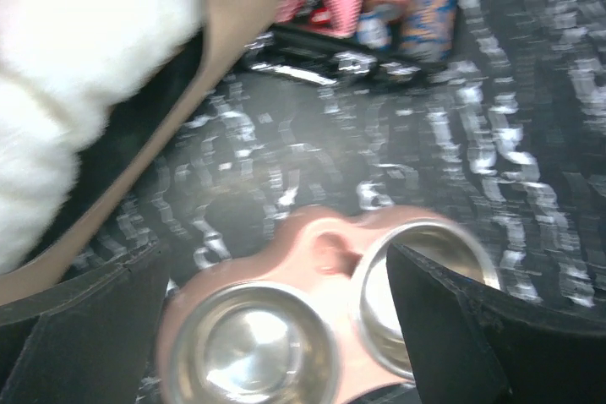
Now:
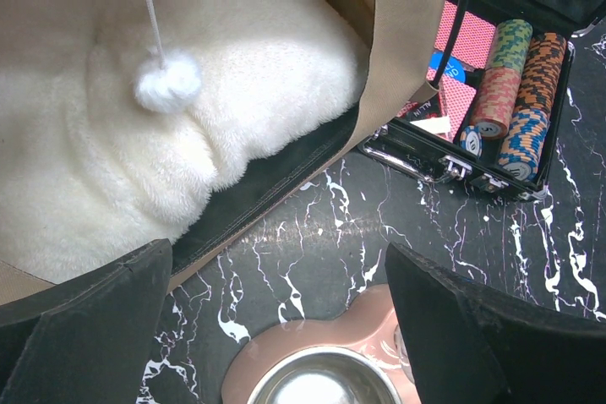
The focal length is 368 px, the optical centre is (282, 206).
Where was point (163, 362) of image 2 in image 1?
hidden
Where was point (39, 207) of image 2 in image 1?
out of view
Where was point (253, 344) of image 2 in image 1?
[180, 294]
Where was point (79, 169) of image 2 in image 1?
out of view
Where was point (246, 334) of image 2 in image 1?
[172, 286]
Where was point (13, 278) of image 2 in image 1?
out of view
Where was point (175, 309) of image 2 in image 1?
hidden
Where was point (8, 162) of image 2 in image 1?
out of view
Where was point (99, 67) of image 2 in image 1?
out of view
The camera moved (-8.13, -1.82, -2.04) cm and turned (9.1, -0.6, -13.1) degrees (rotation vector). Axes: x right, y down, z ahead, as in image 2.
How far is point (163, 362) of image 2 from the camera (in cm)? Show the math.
In image 1: hidden, so can't triangulate
Depth by eye ≈ 31.4 cm
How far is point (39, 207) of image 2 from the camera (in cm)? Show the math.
In image 1: out of view, so can't triangulate
Depth by eye ≈ 22.3 cm
